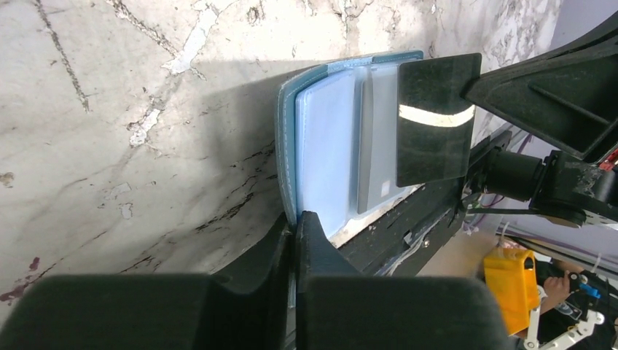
estimated depth of the spot at pixel (x=274, y=166): 154 mm
the spot at pixel (x=507, y=245) to the spot at pixel (x=328, y=73) dist: 769 mm
lens-to-spot at pixel (x=78, y=93) distance: 89 mm
